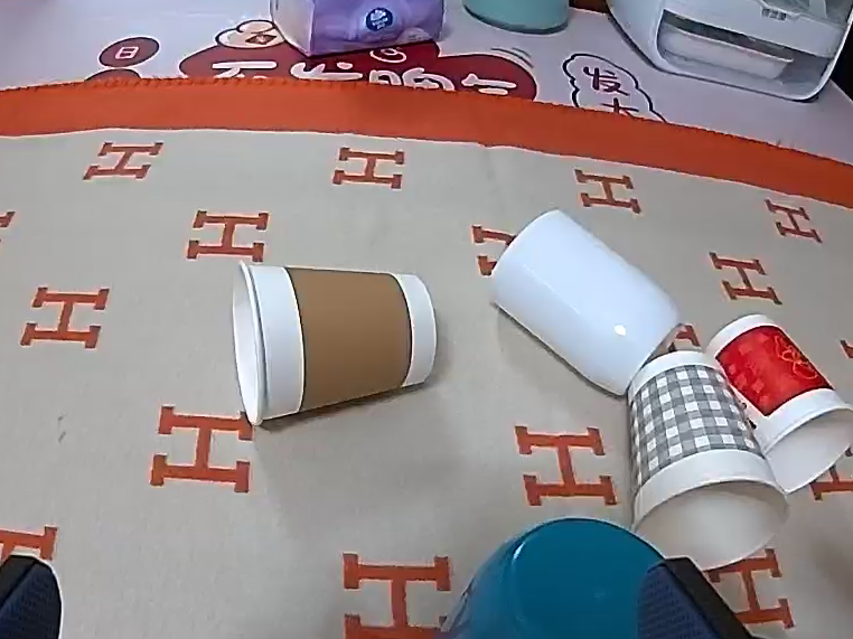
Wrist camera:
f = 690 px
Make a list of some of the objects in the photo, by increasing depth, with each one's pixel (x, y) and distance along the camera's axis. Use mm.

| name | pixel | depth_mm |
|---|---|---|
| gray checkered paper cup | [706, 492] | 275 |
| brown paper cup | [306, 339] | 288 |
| white cup | [555, 279] | 333 |

